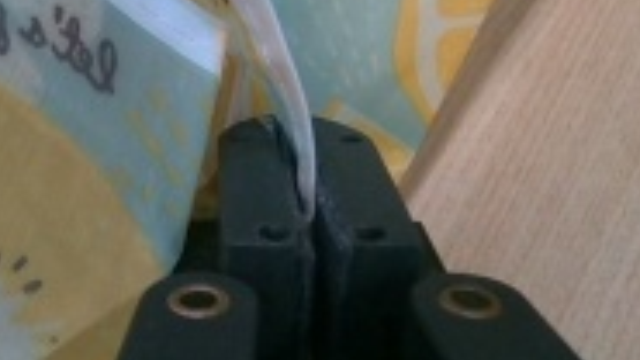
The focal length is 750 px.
How far into the scene is point x=638, y=64, counting from the camera, in metres? Answer: 0.142
What's the as-the-crow-flies distance from point x=448, y=150 to point x=223, y=351, in metres? Answer: 0.078
Check whether the distance from the camera to point x=153, y=36 exceeds 0.052 metres. Answer: Yes.
I want to know how far point x=482, y=271 is from the camera. Measure in metres. Answer: 0.129
quick check: point x=223, y=351 or point x=181, y=202 closer to cam? Answer: point x=223, y=351
Range to point x=572, y=22, in metres? Answer: 0.143
What's the distance to point x=448, y=150 from the camera position, in metres? Answer: 0.134
